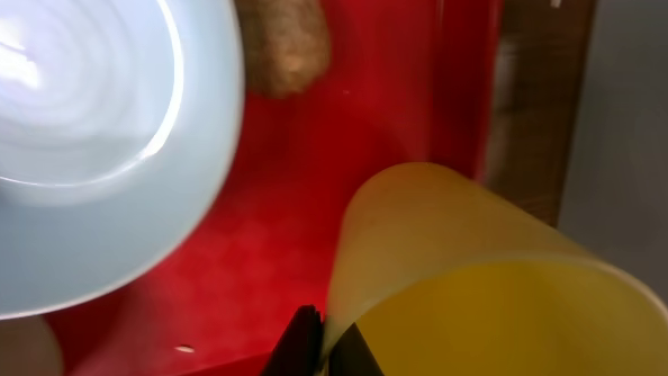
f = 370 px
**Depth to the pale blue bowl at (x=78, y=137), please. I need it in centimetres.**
12.0 cm

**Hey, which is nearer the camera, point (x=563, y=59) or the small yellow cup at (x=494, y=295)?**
The small yellow cup at (x=494, y=295)

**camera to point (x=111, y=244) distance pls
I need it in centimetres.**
10.7 cm

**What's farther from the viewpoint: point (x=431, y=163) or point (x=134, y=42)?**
Point (x=431, y=163)

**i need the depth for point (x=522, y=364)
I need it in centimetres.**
11.7 cm

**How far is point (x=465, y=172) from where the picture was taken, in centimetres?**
15.4 cm

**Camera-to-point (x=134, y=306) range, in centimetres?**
15.1 cm

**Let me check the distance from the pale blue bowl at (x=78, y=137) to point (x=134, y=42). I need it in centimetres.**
3.8 cm

